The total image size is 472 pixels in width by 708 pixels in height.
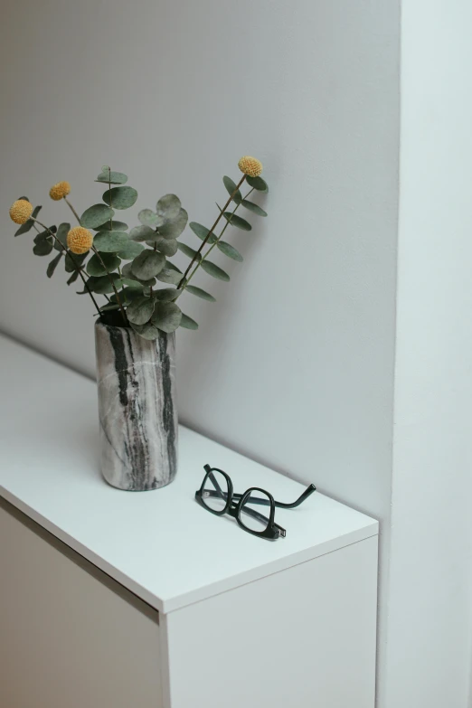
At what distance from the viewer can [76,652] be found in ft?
3.56

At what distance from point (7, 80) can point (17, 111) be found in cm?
8

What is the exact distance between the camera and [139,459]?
3.68 ft

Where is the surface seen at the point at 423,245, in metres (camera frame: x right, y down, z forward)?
(0.22, -0.13, 0.98)

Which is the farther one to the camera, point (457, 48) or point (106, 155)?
point (106, 155)

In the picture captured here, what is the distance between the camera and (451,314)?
1.05 m

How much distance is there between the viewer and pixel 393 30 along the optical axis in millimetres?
909

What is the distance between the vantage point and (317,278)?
3.53 ft

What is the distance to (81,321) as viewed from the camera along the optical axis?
167cm

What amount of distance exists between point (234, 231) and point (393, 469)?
0.41 metres

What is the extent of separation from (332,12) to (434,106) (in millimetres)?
169

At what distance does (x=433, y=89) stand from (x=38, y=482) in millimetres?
755

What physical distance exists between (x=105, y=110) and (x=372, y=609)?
0.96m

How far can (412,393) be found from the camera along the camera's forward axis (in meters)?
1.02

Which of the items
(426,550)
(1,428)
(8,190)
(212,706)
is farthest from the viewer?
(8,190)

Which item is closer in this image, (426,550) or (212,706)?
(212,706)

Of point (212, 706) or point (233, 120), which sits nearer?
point (212, 706)

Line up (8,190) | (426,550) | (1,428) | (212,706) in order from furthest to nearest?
1. (8,190)
2. (1,428)
3. (426,550)
4. (212,706)

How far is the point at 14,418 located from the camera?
1468 mm

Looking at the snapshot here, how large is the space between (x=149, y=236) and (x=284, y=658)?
547 mm

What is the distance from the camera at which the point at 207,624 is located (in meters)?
0.93

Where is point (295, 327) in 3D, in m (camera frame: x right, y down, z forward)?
(0.08, -0.04, 1.13)

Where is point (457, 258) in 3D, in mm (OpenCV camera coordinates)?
(278, -121, 1038)
